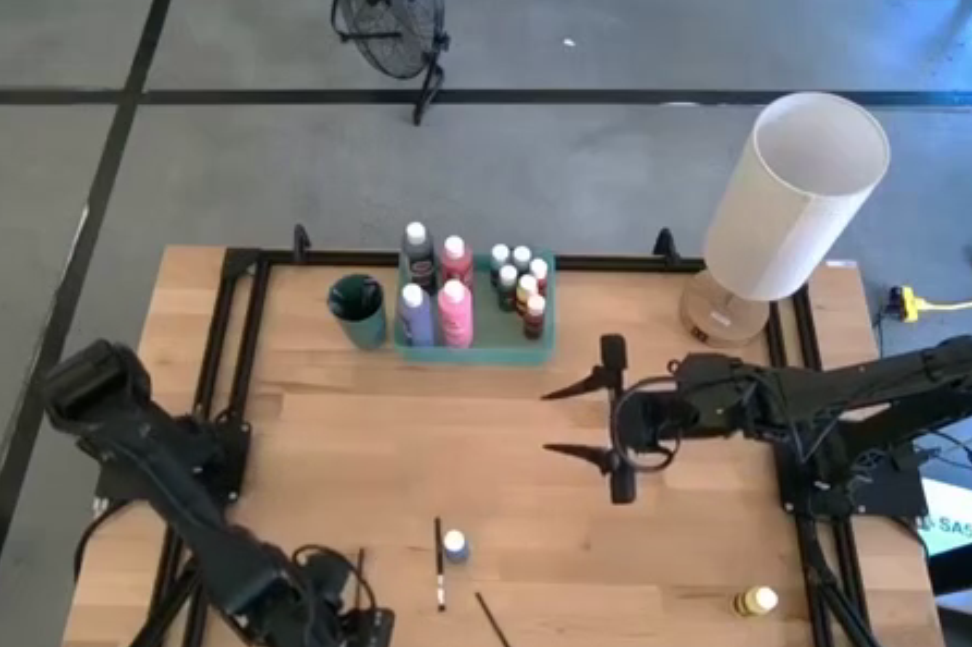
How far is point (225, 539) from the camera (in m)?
0.674
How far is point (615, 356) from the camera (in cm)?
76.0
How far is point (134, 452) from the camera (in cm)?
64.2
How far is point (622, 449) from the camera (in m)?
0.779
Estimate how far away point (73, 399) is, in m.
0.664
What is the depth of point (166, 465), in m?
0.653
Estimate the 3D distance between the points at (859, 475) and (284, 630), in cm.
73.6
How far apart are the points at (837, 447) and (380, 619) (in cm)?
61.1
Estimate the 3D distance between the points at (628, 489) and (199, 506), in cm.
43.7
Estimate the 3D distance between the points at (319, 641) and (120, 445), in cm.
26.9
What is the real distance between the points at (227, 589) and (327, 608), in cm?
16.0
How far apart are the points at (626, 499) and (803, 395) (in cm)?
21.4
